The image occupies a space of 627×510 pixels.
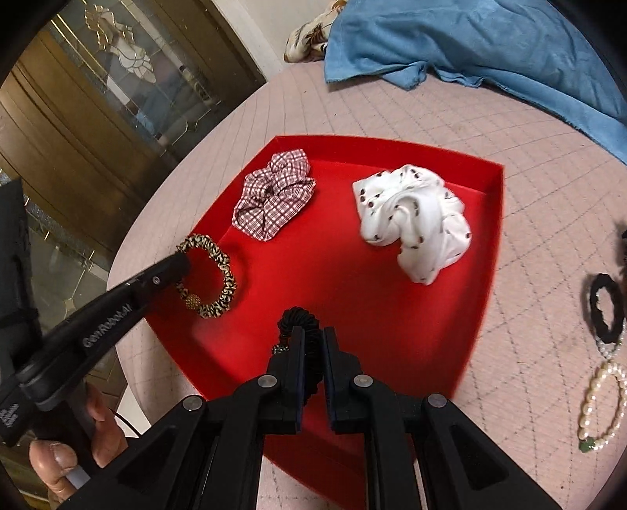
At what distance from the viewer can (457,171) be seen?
156 millimetres

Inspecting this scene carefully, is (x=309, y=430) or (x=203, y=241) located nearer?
(x=309, y=430)

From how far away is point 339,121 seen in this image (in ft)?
0.932

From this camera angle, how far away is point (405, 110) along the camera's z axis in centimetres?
24.9

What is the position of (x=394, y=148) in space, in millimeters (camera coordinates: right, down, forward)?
(73, -104, 177)

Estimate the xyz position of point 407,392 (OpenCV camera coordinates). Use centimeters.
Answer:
(5.6, 7.0, 11.7)

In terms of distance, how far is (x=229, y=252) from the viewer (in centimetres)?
22.2

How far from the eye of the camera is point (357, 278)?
0.163 m

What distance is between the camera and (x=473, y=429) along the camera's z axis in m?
0.045

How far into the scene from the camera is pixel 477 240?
14.1 cm

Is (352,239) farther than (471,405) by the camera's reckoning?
Yes

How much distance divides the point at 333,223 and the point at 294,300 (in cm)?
7.0

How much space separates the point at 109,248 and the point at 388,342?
0.956 m

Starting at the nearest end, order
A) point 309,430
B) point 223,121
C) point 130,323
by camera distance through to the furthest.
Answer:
point 130,323 → point 309,430 → point 223,121

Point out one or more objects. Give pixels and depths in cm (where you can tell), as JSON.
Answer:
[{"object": "pearl bracelet", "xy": [604, 404]}, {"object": "red tray", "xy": [337, 283], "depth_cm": 16.7}, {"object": "leopard-print hair tie", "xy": [214, 275]}, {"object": "red-checked scrunchie", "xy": [274, 200], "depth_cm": 19.8}, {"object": "white dotted scrunchie", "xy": [412, 218], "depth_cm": 11.3}, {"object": "black coiled hair tie", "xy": [298, 320]}]

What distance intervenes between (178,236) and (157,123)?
71.0 centimetres

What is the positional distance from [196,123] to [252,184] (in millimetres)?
835

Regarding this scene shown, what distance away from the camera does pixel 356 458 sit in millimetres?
107
